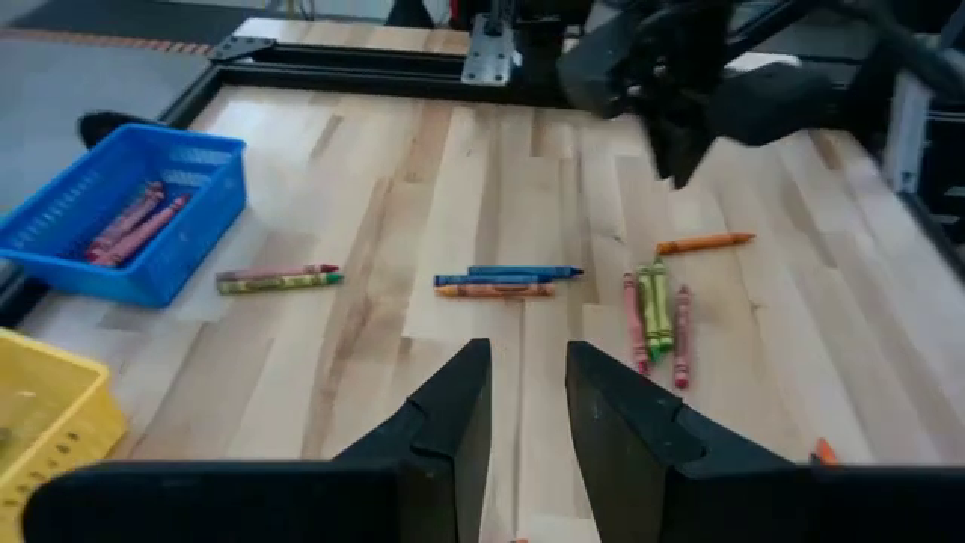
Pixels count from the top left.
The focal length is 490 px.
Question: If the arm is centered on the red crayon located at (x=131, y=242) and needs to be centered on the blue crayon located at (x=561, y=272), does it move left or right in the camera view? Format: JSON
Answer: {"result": "right"}

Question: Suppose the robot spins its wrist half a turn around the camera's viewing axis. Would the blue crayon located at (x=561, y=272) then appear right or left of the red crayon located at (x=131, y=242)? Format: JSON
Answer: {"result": "left"}

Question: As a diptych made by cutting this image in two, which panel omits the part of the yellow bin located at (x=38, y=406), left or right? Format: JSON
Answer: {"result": "right"}

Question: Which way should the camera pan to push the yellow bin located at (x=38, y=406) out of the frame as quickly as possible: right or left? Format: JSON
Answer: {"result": "right"}

